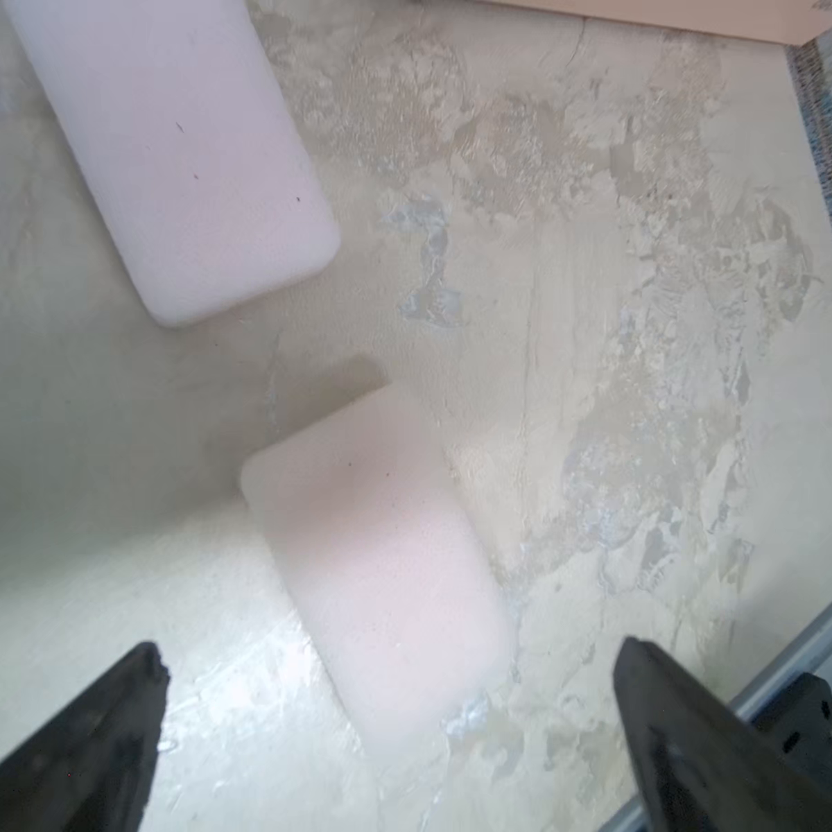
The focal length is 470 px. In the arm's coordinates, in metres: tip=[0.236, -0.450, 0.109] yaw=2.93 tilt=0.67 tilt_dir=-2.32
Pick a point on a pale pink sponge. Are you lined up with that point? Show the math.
Pale pink sponge: at (381, 568)
Spot straight below the gripper: (323, 583)
Error right in the image: about 0.020 m
Error up in the image: about 0.003 m
Image right, in the arm's axes = (cos(yaw), sin(yaw)) = (cos(2.93), sin(2.93)) = (-0.978, 0.210)
Image up, in the arm's axes = (-sin(yaw), cos(yaw)) = (-0.210, -0.978)
Move = error right * image right + error up * image up = 0.020 * (-0.978, 0.210) + 0.003 * (-0.210, -0.978) = (-0.020, 0.001) m
New position = tip + move = (0.236, -0.450) + (-0.020, 0.001) = (0.216, -0.449) m
Length of the move = sqrt((-0.020)^2 + 0.001^2) = 0.02002 m
Lined up (within 0.02 m)? 0.02002 >= 0.02, so no
